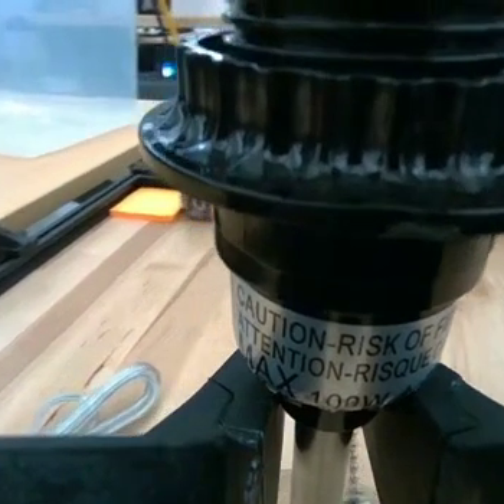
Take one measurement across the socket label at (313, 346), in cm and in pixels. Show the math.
Actual span ~ 3.2 cm
Endpoints: (235, 336), (435, 364)
Span in pixels = sqrt((435 - 235)**2 + (364 - 336)**2) = 202 px
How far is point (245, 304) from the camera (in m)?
0.070
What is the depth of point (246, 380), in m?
0.074
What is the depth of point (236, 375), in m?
0.077
